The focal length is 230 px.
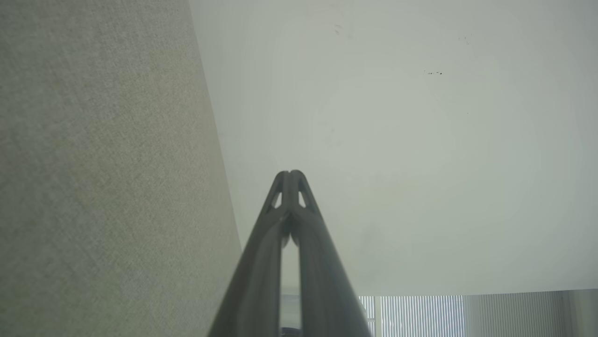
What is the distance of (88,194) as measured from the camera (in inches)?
5.87

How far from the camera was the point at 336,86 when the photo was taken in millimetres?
591

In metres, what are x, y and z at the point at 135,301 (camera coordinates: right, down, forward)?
(-0.140, 0.122, 0.192)

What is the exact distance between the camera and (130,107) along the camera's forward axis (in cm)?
18.7

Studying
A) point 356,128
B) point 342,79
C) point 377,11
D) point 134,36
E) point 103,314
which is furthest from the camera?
point 356,128

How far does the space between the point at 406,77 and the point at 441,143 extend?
253 mm

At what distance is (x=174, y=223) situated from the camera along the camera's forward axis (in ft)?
0.83

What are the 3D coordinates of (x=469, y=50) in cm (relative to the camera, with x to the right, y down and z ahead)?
(42.3, -27.0, 53.7)

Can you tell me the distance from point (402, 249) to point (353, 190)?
0.34 metres

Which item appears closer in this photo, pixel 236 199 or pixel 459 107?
pixel 459 107

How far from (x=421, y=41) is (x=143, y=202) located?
0.63 metres

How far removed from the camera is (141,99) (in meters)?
0.20

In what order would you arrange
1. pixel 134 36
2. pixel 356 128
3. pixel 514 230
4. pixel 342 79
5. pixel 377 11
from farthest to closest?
pixel 514 230 → pixel 356 128 → pixel 342 79 → pixel 377 11 → pixel 134 36

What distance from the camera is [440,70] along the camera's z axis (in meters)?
0.57

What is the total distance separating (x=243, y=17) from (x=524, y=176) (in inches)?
37.03

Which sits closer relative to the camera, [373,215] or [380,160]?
[380,160]

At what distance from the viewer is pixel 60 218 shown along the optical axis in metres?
0.13

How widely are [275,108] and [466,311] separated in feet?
4.06

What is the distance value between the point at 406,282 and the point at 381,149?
0.60m

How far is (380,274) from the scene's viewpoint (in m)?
0.96

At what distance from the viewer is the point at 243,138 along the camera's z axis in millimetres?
679

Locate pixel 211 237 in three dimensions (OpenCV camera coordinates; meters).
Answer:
(-0.134, 0.120, 0.361)

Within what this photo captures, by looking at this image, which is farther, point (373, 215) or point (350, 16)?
point (373, 215)
